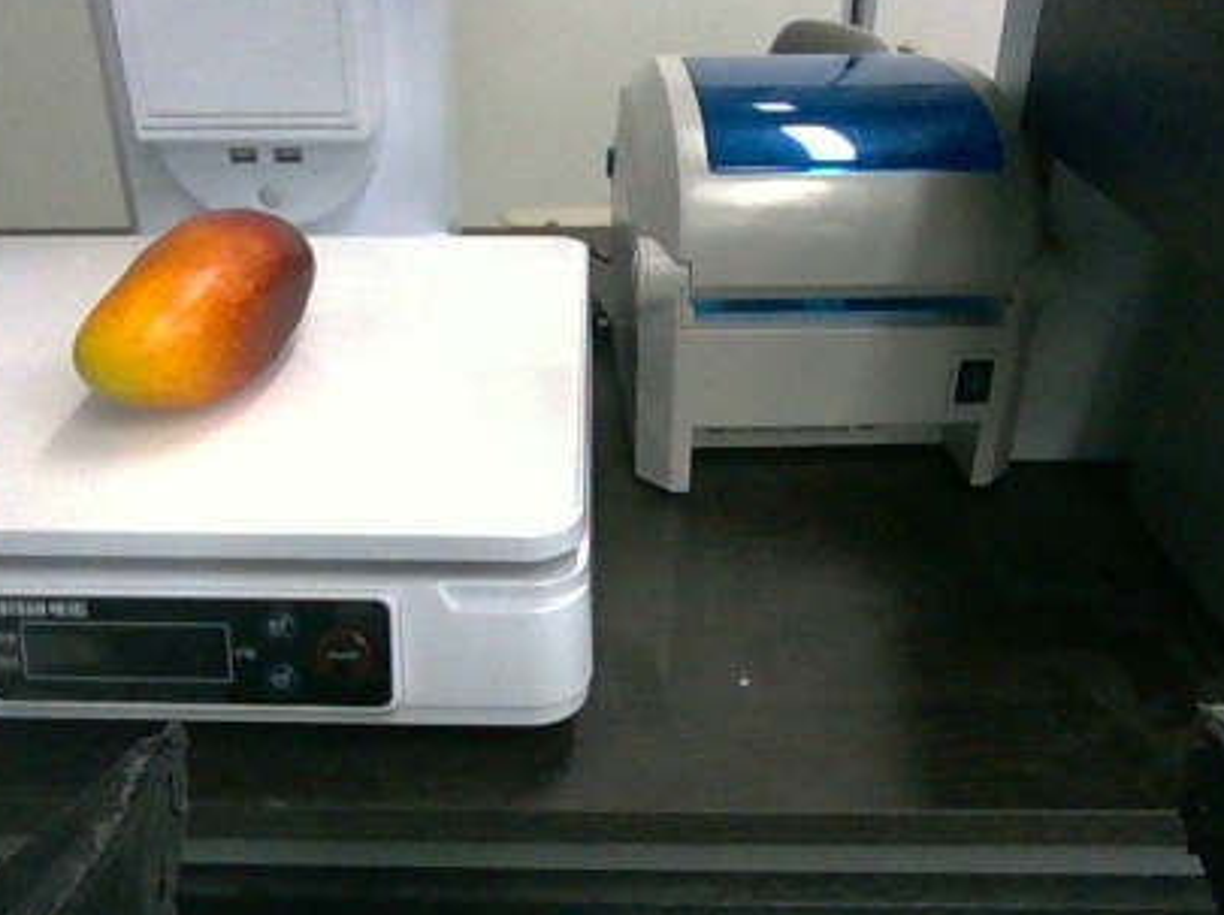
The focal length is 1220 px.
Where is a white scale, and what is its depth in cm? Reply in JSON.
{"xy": [13, 551], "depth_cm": 37.5}
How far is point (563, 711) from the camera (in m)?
0.401
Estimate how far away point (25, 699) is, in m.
0.388
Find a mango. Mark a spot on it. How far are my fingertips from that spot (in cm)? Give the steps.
Where the fingertips would meet: pixel (663, 765), depth ≈ 10.1 cm
Mango: pixel (204, 315), depth ≈ 42.0 cm
Forward = object depth − fingertip depth = 42.0 − 10.1 = 31.9 cm
Right of the fingertips ≈ -13.1 cm
Down from the fingertips ≈ -8.4 cm
Straight-line distance = √(forward² + right² + down²) = √(31.9² + (-13.1)² + (-8.4)²) = 35.5 cm
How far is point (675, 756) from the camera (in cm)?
41.3
